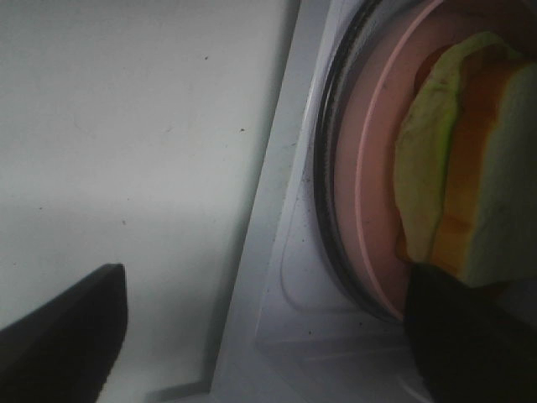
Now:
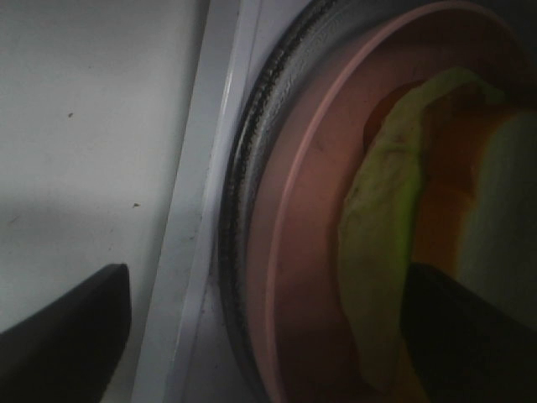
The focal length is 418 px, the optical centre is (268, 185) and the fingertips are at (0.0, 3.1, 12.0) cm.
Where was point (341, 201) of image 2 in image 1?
[399, 124]
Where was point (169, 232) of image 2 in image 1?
[271, 146]
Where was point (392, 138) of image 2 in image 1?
[438, 80]
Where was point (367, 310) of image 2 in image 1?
[414, 205]
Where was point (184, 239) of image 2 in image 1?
[285, 146]
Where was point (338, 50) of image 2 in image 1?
[400, 16]
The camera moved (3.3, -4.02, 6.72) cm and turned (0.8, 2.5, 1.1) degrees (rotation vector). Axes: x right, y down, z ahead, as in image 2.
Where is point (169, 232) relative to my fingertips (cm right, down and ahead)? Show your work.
Match in image 1: (271, 146)
Lens distortion: small
Corrected for the turn = (271, 146) rotated by (-0.8, -2.5, -1.1) degrees = (252, 152)
Parallax in x = 252 - 169 = 83 px
Pixels from centre = 252 - 268 = -16 px
Depth = (focal length * move right - pixels from centre * move ahead) / parallax = (418 * 3.3 - (-16) * 6.72) / 83 = (1379.4 - (-107.52)) / 83 = 1486.92 / 83 = 17.9 cm
Right of the camera = (x - centre x) * depth / focal length = (169 - 268) * 17.9 / 418 = -4.2 cm
Down from the camera = (y - centre y) * depth / focal length = (232 - 185) * 17.9 / 418 = 2.0 cm
Offset = (right, down, depth) - fingertips = (-4.2, 2.0, 17.9) - (0.0, 3.1, 12.0) = (-4.2, -1.1, 5.9) cm
Is that point where the fingertips would close? no
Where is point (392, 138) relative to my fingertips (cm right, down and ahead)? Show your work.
Match in image 1: (438, 80)
Lens distortion: small
Corrected for the turn = (438, 80) rotated by (-0.8, -2.5, -1.1) degrees = (415, 85)
Parallax in y = 85 - 138 = -53 px
Pixels from centre = 85 - 185 = -100 px
Depth = (focal length * move down - pixels from centre * move ahead) / parallax = (418 * (-4.02) - (-100) * 6.72) / (-53) = (-1680.36 - (-672)) / (-53) = -1008.36 / (-53) = 19.0 cm
Right of the camera = (x - centre x) * depth / focal length = (392 - 268) * 19.0 / 418 = 5.6 cm
Down from the camera = (y - centre y) * depth / focal length = (138 - 185) * 19.0 / 418 = -2.1 cm
Offset = (right, down, depth) - fingertips = (5.6, -2.1, 19.0) - (0.0, 3.1, 12.0) = (5.6, -5.2, 7.0) cm
Is that point where the fingertips would close? no
